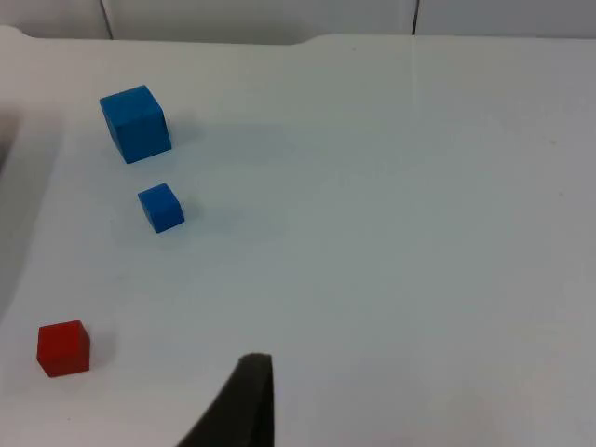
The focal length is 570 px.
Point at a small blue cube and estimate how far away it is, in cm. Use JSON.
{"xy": [161, 207], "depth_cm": 50.7}
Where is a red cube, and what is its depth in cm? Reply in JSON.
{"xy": [63, 348], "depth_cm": 41.3}
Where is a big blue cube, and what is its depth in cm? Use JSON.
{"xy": [136, 125], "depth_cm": 55.0}
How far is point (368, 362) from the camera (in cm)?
43.3
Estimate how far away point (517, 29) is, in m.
0.73
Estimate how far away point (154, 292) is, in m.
0.48
